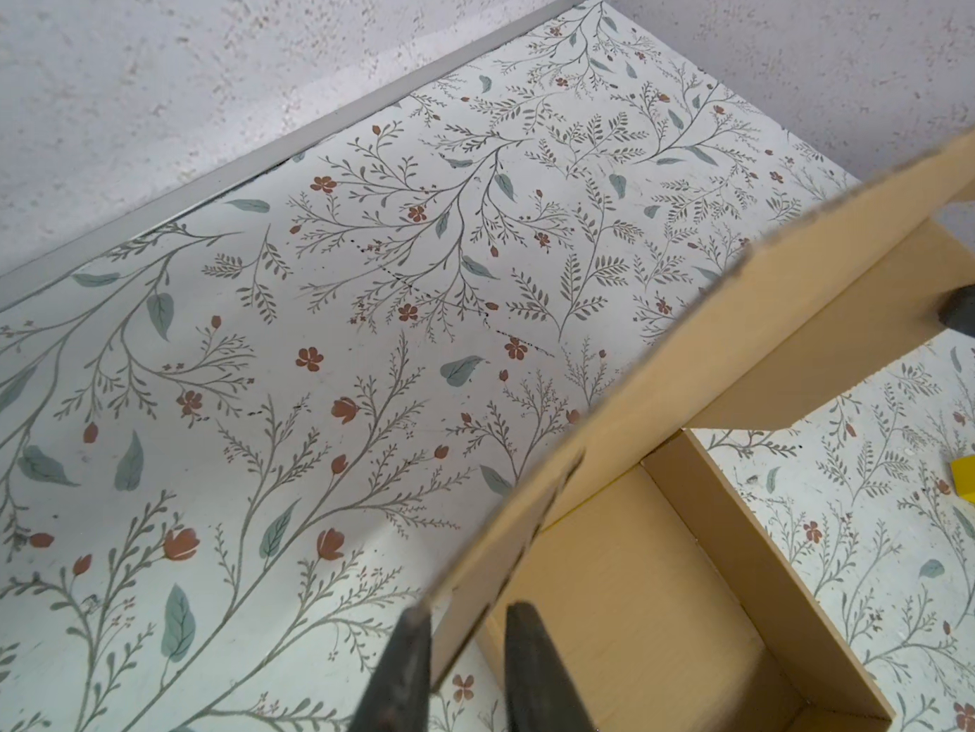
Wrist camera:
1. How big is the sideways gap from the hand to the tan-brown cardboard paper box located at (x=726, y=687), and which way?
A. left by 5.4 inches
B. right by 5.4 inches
B.
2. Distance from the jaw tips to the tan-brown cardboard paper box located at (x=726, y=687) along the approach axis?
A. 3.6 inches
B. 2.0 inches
A.
